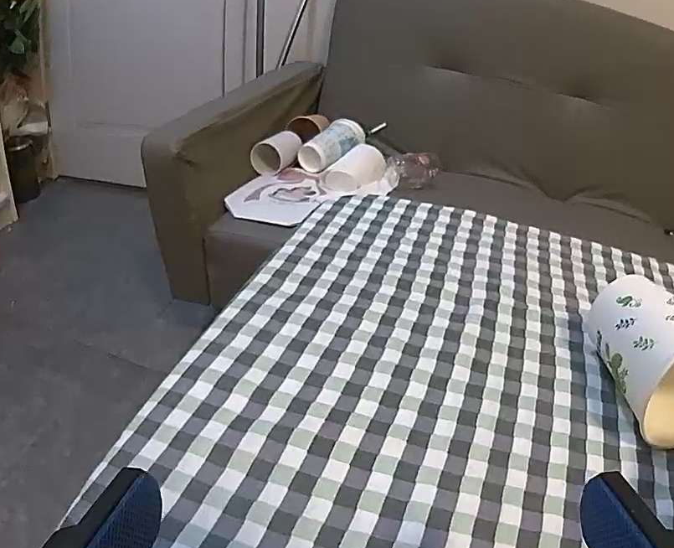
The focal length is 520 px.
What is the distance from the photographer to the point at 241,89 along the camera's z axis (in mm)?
1024

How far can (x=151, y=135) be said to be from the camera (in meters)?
0.804

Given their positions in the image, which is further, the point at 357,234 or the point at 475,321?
the point at 357,234

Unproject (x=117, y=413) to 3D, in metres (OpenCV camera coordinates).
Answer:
(-0.413, 0.250, 0.875)

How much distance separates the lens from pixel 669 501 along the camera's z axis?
7.31 inches

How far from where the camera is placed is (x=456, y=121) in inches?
42.64

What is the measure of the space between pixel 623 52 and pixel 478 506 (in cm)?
108.3

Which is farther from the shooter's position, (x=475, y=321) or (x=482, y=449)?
(x=475, y=321)

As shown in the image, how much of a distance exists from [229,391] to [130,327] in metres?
0.945

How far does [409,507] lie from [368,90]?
1.075 m

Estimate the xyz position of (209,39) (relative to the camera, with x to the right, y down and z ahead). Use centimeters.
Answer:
(-36.9, -67.7, 134.6)

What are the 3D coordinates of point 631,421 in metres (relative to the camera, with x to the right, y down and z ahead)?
(0.155, 0.074, 0.231)

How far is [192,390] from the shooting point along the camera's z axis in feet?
0.771

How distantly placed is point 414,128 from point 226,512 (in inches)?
41.36

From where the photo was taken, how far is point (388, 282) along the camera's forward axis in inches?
12.90

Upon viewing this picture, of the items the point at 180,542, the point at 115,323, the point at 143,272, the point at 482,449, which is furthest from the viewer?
the point at 143,272

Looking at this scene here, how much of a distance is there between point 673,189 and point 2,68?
1.970 metres

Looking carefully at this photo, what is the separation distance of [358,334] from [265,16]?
3.998 feet

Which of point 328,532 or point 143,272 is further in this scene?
point 143,272

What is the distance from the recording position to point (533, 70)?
3.278ft

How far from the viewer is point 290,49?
1265 mm

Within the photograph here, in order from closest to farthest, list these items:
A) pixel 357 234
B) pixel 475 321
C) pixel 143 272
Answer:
pixel 475 321 < pixel 357 234 < pixel 143 272

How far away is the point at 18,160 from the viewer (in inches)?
62.46
